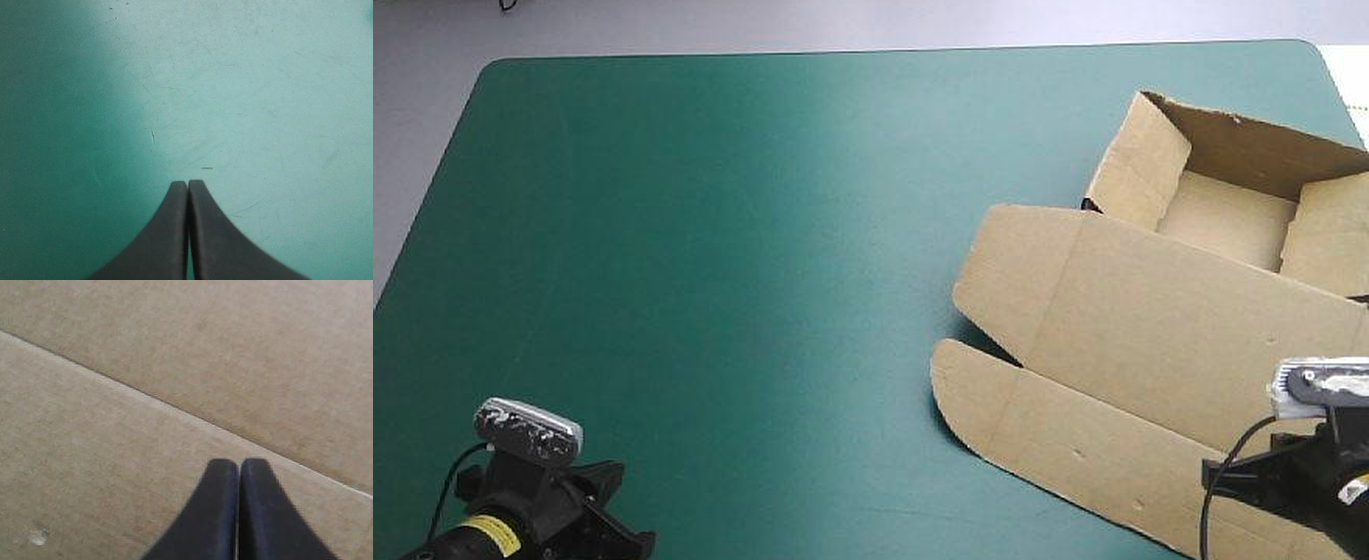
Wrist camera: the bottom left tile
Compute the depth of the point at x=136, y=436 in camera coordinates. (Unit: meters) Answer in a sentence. The point at x=136, y=436 appears at a camera distance of 0.270 meters.
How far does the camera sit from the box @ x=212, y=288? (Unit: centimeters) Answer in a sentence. The distance between the lens and the box @ x=212, y=288 is 27.6 centimeters.
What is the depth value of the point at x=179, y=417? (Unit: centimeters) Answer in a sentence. Along the camera's viewing axis, the point at x=179, y=417 is 26.9 centimeters out.
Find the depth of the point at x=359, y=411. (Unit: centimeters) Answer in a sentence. In camera coordinates, the point at x=359, y=411 has a depth of 26.5 centimeters.
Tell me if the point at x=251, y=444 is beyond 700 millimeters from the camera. Nope.
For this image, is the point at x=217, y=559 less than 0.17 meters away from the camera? Yep.
